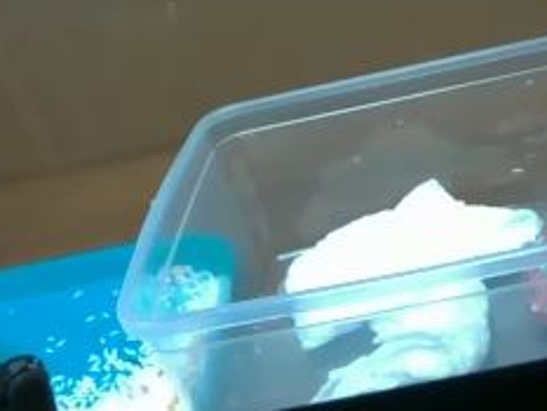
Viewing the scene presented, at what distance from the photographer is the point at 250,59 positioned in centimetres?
62.1

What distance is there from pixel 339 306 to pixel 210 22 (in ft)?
1.274

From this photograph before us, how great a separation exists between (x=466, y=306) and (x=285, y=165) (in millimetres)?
185

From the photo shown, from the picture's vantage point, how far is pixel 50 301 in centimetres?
50.5

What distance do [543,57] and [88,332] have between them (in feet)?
0.982

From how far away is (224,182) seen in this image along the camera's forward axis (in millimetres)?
423

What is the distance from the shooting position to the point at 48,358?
0.453 metres

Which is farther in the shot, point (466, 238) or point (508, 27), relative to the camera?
point (508, 27)

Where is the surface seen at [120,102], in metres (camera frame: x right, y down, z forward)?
(-0.122, -0.086, 0.655)

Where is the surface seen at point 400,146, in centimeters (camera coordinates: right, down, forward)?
(7.5, -3.4, 43.9)

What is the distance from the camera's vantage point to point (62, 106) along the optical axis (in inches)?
26.14

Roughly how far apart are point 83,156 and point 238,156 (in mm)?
292

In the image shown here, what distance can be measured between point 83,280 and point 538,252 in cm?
32.8

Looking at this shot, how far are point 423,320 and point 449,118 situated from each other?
173 mm

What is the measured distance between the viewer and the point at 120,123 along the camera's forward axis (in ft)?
2.186

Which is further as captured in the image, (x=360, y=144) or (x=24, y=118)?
(x=24, y=118)

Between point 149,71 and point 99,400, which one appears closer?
point 99,400

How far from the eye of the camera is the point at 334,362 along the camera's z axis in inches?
11.73

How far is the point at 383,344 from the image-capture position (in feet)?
0.967

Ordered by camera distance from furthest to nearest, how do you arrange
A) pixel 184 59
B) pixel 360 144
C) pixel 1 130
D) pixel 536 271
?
pixel 1 130 > pixel 184 59 > pixel 360 144 > pixel 536 271

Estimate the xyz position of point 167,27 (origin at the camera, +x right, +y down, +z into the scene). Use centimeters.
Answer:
(-8.1, -14.1, 61.4)

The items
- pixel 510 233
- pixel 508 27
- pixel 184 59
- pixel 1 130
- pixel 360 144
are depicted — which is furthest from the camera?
pixel 1 130

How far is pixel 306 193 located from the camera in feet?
1.489
